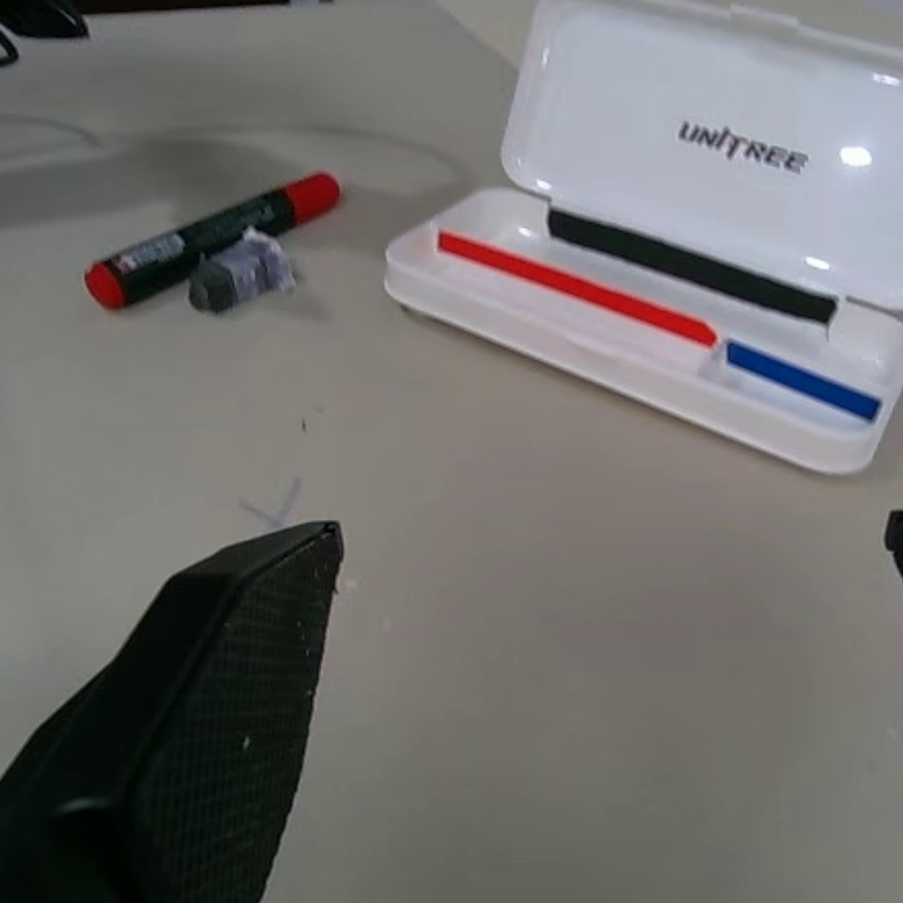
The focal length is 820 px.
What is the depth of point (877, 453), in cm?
27.0
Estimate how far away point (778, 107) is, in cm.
30.3
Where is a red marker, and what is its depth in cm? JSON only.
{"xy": [157, 264], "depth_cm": 30.0}
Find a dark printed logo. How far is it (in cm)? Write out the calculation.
Pixel: (723, 140)
Edges: (682, 128), (801, 168)
Size in the image = sqrt((801 - 682)^2 + (168 - 128)^2) = 126 px
Actual size ≈ 4.9 cm
Distance from the camera = focal length * actual size / size in the image = 820 * 4.9 / 126 = 31.9 cm
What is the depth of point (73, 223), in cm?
34.0
